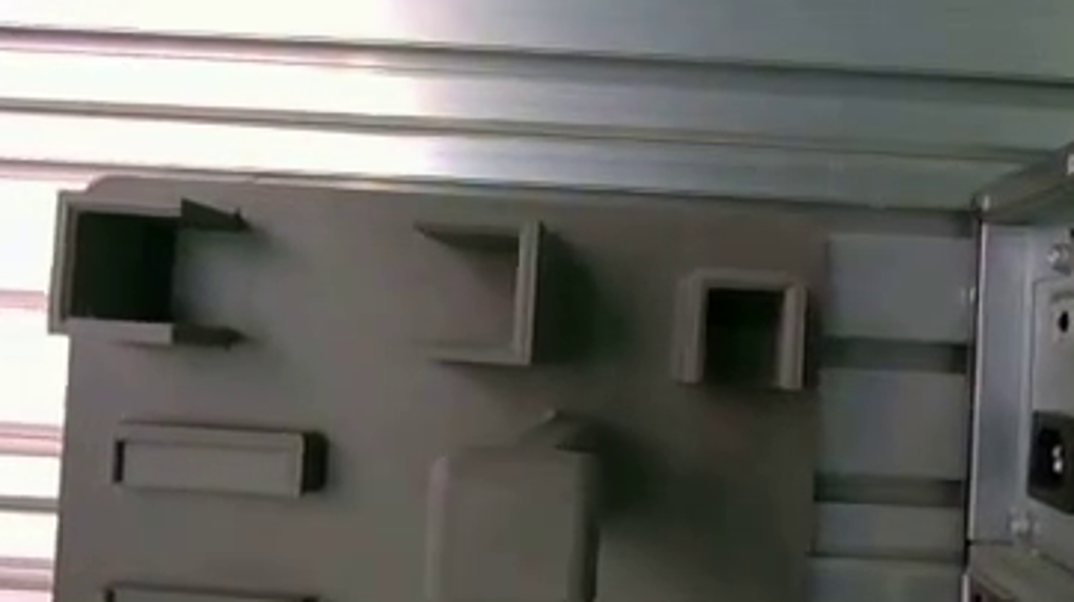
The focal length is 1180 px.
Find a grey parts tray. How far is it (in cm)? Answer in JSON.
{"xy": [381, 559], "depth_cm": 34.0}
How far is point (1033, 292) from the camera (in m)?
0.331
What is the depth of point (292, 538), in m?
0.340
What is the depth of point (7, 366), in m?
0.349
